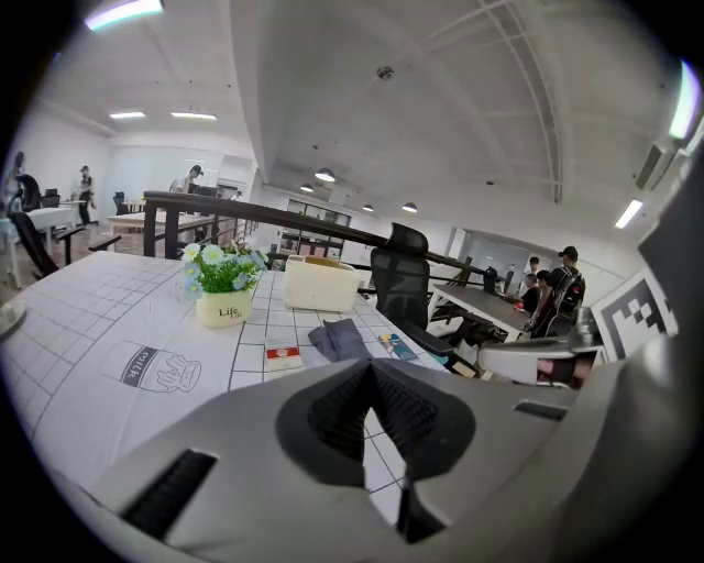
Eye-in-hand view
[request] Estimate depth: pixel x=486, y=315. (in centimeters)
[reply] 100.4 cm.
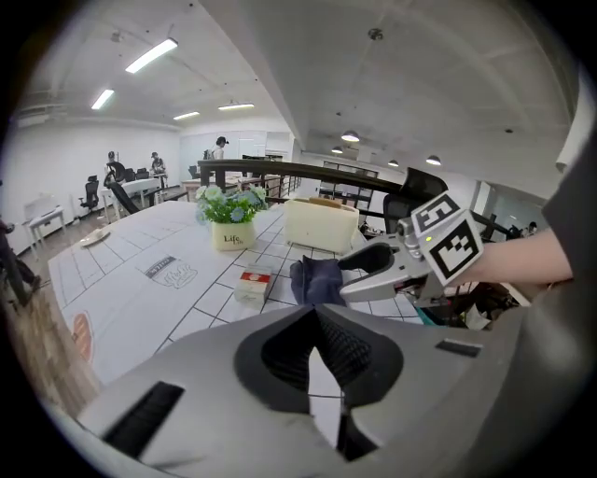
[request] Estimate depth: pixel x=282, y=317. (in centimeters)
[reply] 8.1 cm.
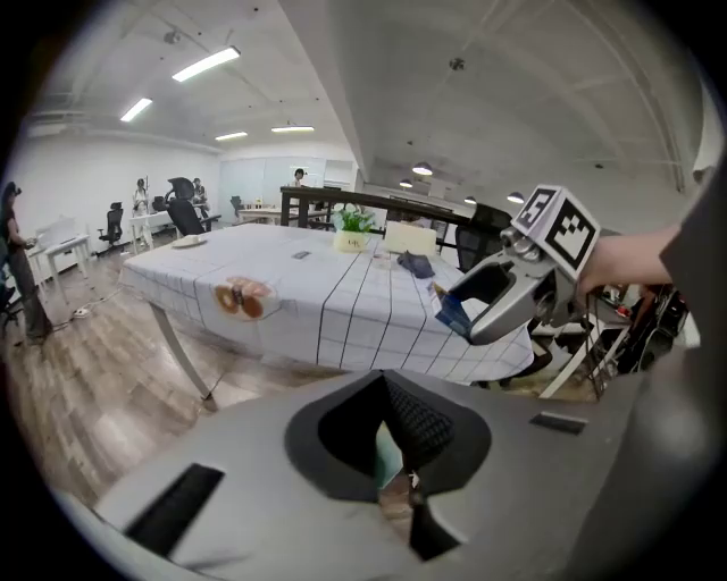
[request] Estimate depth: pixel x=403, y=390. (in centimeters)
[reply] 8.1 cm.
